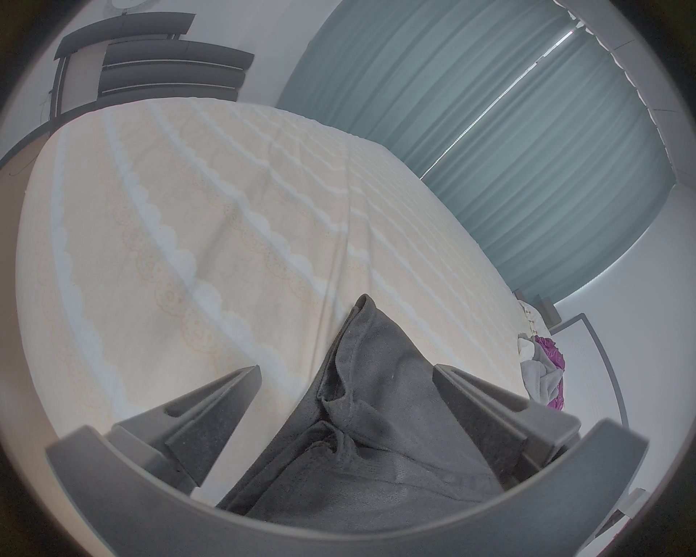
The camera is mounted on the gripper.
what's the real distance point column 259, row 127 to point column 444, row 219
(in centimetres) 74.6 cm
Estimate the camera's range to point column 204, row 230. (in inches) 4.7 in
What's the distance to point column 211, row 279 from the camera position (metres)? 0.107 m
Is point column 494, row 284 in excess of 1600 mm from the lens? No
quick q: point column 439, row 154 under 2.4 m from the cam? Yes
